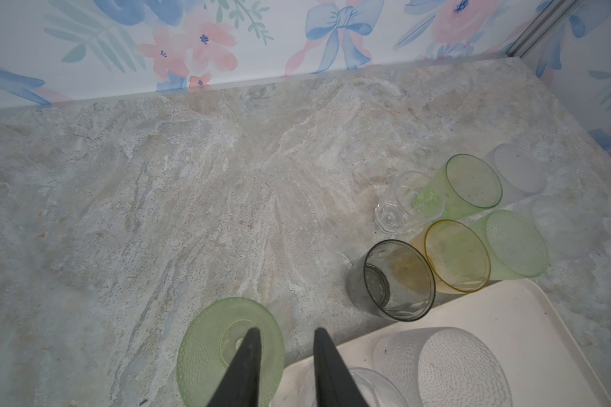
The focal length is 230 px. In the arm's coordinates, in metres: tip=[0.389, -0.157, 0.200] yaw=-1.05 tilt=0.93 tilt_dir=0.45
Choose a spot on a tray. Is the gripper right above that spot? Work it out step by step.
Tray: at (508, 314)
Where the gripper would land: (276, 335)
Gap right in the image ≈ 0.312 m
Gap up in the image ≈ 0.018 m
Image right, in the arm's axes = (cos(yaw), sin(yaw)) = (cos(-1.05), sin(-1.05)) = (0.498, -0.867)
Image up, in the arm's axes = (-sin(yaw), cos(yaw)) = (0.867, 0.498)
Move = gap right × image right + gap up × image up = 0.312 × (0.498, -0.867) + 0.018 × (0.867, 0.498) = (0.171, -0.262) m
New position = tip + move = (0.389, -0.157) + (0.171, -0.262) = (0.560, -0.419) m
Length of the move = √(0.171² + (-0.262)²) = 0.313 m
Lined up (within 0.02 m)? 0.313 ≥ 0.02, so no
